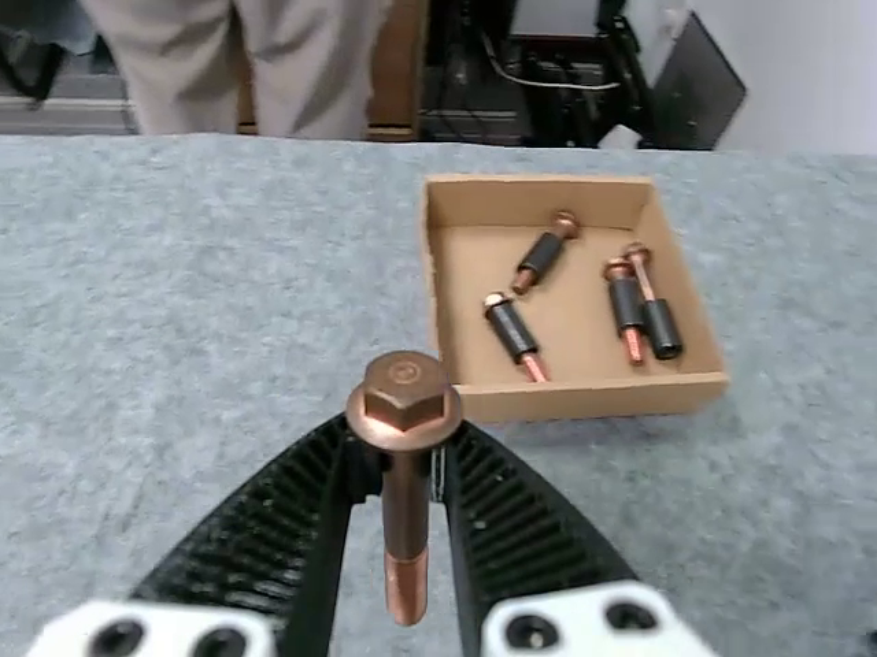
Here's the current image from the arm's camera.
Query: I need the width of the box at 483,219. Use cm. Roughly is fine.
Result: Probably around 15 centimetres.
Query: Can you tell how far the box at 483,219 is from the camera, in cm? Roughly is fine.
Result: It's roughly 41 centimetres from the lens.
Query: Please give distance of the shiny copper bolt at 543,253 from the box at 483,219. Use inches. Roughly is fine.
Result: The distance is about 2 inches.
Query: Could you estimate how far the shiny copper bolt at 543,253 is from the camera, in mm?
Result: It's roughly 388 millimetres from the lens.
